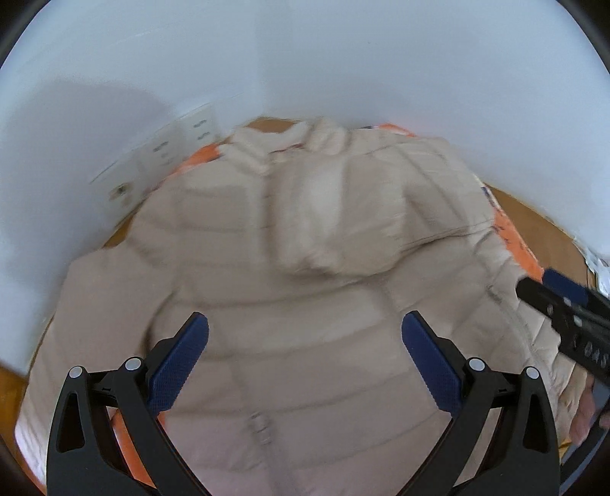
Prompt: Depth reading at the spot at pixel (x=305, y=97)?
Response: I'd say 0.403 m.

Prompt: am i right that the spot at pixel (x=362, y=371) is further from camera than the spot at pixel (x=320, y=239)
Return a boolean.
Response: False

Prompt: Need to know if the spot at pixel (x=312, y=336) is further from the camera than the spot at pixel (x=220, y=387). Return a boolean.
Response: True

Prompt: From the spot at pixel (x=312, y=336), how far is the spot at pixel (x=305, y=97)?
Response: 0.441 m or so.

Prompt: Work out how far the spot at pixel (x=445, y=336) is from the camera's viewpoint.
Response: It's roughly 0.163 m from the lens.

Prompt: At what distance from the camera does the spot at pixel (x=389, y=403) appear?
Response: The camera is 0.134 m from the spot at pixel (x=389, y=403).

